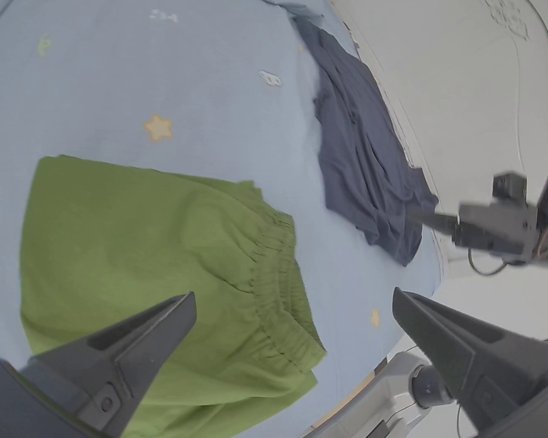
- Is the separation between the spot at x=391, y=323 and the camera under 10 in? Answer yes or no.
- no
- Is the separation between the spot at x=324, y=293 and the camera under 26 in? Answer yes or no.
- yes
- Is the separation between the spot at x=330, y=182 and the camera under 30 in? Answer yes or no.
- yes
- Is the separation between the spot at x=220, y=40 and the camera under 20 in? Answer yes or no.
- yes
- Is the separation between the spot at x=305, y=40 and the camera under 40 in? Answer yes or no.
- yes
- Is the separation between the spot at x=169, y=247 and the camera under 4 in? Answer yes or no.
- no
